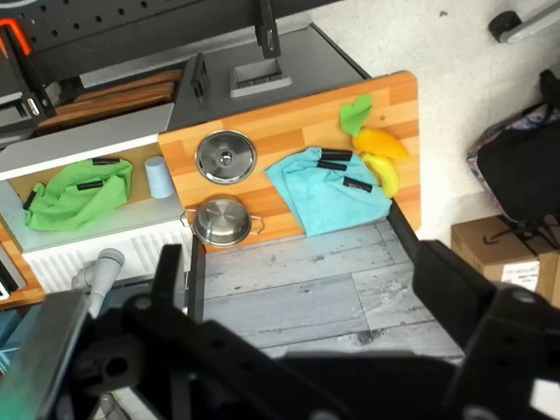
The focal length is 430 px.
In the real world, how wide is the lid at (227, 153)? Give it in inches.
About 3.9 in
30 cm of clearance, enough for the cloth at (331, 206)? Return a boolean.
True
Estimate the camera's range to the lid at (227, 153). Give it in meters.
About 0.694 m
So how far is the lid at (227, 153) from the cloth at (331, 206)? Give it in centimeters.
About 19.3 cm
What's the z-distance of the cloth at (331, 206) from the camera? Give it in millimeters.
About 711 mm
